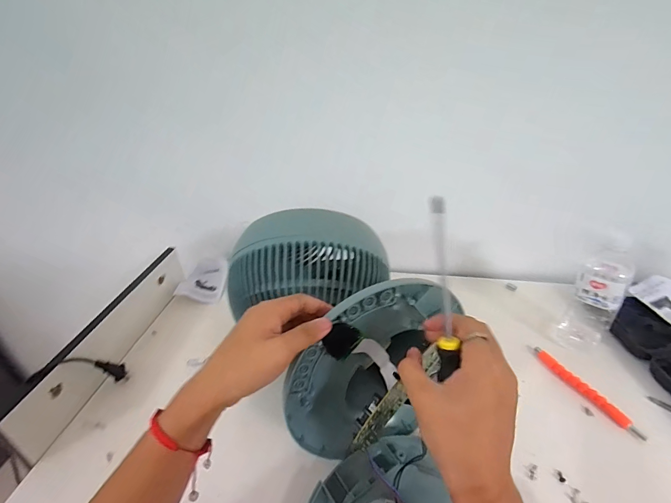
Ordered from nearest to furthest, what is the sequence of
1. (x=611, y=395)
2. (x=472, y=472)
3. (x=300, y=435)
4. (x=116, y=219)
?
(x=472, y=472)
(x=300, y=435)
(x=611, y=395)
(x=116, y=219)

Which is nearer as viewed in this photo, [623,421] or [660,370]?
[623,421]

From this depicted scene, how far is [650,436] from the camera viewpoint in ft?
1.54

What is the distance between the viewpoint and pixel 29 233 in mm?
711

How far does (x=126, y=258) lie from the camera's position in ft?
2.61

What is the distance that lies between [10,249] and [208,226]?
0.39 metres

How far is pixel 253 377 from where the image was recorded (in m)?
0.30

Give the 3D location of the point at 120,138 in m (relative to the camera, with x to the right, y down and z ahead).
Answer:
(-0.428, -0.223, 0.707)

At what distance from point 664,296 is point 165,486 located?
0.81m

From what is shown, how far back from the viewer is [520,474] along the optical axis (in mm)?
432

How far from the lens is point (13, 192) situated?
689 millimetres

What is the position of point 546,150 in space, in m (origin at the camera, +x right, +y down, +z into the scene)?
(0.500, -0.240, 0.846)

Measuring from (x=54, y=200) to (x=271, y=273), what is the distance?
20.64 inches

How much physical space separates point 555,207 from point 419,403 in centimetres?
75.2

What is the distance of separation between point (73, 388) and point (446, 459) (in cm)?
52.8

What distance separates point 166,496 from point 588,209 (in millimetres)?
936

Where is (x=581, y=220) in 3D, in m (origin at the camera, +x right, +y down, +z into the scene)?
(0.573, -0.072, 0.829)

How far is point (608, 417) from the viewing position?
1.605ft

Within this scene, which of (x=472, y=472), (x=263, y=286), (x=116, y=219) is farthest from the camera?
(x=116, y=219)

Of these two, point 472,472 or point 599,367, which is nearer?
point 472,472

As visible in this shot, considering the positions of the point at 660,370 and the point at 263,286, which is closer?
the point at 263,286

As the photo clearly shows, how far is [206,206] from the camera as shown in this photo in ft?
2.90

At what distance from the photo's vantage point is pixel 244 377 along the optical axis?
0.30 meters
